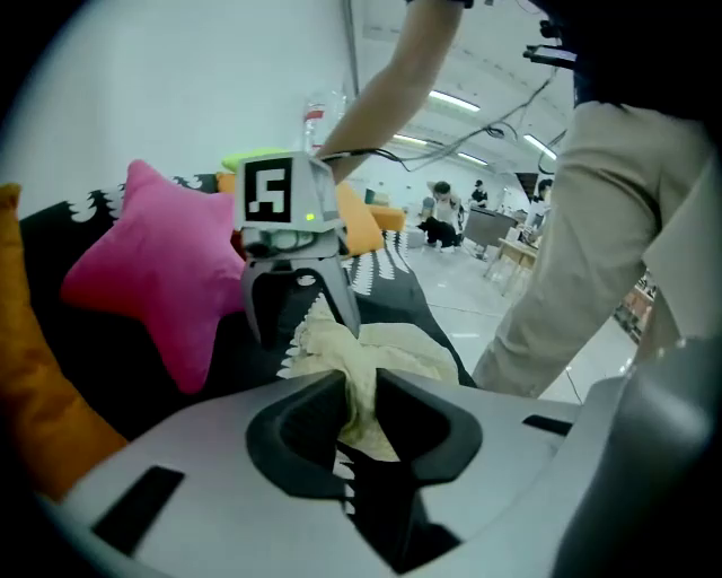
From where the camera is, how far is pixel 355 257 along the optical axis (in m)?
0.61

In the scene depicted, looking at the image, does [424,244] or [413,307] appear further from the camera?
[424,244]

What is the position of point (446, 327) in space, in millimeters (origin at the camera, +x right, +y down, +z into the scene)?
(566, 256, 1021)

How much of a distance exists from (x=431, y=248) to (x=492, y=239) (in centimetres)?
121.2

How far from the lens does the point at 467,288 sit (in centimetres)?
151.9

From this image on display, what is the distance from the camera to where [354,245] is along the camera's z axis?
548 millimetres

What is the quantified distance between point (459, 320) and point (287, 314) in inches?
46.07

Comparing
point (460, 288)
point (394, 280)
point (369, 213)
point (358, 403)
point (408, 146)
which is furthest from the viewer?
point (408, 146)

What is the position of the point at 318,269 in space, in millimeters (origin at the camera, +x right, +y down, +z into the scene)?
(-34, -17, 140)

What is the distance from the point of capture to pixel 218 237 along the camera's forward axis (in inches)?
8.60

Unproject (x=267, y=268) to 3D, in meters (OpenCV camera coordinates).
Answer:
(-0.083, -0.019, 0.143)

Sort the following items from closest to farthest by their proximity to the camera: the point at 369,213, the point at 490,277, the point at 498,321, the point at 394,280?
1. the point at 394,280
2. the point at 369,213
3. the point at 498,321
4. the point at 490,277

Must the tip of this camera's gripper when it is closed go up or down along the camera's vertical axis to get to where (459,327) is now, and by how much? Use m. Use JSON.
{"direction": "down", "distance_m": 0.209}

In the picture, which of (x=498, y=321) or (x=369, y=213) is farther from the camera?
(x=498, y=321)

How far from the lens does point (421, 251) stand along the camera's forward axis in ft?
7.58

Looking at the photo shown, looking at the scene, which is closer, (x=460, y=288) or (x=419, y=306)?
(x=419, y=306)

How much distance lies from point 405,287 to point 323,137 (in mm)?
1224

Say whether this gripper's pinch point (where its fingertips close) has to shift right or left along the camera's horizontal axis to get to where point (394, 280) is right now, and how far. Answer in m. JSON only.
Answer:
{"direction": "right", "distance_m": 0.098}

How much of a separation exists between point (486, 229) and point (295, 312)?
3414mm

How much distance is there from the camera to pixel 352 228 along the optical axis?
54.2 cm

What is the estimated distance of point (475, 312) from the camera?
1193 mm

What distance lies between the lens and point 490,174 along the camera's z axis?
4.01 m

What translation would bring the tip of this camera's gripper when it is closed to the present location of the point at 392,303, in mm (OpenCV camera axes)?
(69, -20, 283)

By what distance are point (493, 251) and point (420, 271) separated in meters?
1.84

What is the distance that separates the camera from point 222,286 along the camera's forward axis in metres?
0.21

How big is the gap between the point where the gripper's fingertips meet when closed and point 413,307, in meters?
0.32

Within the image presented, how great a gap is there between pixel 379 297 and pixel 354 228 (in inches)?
10.81
